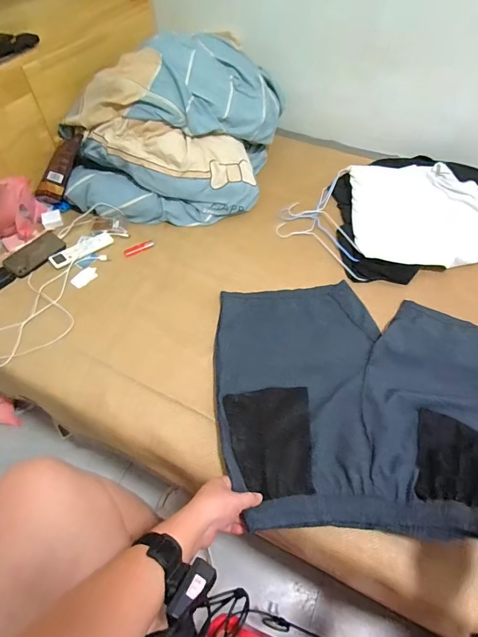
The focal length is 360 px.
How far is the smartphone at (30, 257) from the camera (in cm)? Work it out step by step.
Edges: (8, 272), (59, 237)
Actual size across the line of sight ~ 15.5 cm
Size in pixels = sqrt((59 - 8)**2 + (272 - 237)**2) = 62 px
Distance from the camera = focal length * actual size / size in pixels = 360 * 15.5 / 62 = 90.0 cm
